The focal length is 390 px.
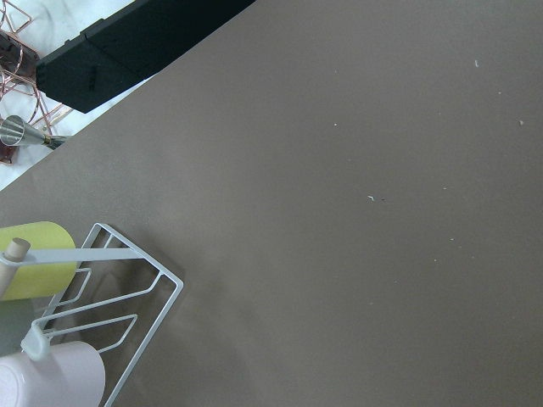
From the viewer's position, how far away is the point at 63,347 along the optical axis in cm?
35.9

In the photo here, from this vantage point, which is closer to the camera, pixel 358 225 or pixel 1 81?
pixel 358 225

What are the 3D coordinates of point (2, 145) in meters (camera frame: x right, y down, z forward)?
(-0.422, -0.095, 0.617)

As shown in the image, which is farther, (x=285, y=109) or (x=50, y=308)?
(x=50, y=308)

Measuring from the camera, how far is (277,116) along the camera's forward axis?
433mm

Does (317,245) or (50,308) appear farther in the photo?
(50,308)

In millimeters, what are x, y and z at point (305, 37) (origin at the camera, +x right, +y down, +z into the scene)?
(37, -185, 434)

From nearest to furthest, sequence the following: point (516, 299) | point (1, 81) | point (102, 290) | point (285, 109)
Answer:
1. point (516, 299)
2. point (285, 109)
3. point (102, 290)
4. point (1, 81)

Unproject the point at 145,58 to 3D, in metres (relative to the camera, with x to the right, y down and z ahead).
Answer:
(-0.166, -0.194, 0.518)

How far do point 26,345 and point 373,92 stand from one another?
38.5 cm

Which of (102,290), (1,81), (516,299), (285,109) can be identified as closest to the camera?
(516,299)

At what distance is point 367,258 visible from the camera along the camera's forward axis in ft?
1.295

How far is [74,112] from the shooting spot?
62.5cm

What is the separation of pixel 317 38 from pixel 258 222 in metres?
0.211

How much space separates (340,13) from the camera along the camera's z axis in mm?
426

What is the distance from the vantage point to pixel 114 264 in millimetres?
467

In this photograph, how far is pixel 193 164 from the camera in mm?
454

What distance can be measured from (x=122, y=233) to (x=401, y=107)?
0.344m

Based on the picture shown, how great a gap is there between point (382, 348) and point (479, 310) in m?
0.097

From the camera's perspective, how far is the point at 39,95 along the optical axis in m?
0.640

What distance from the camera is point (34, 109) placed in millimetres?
644

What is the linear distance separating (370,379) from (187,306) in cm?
20.6

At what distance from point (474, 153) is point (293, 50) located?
0.217 meters
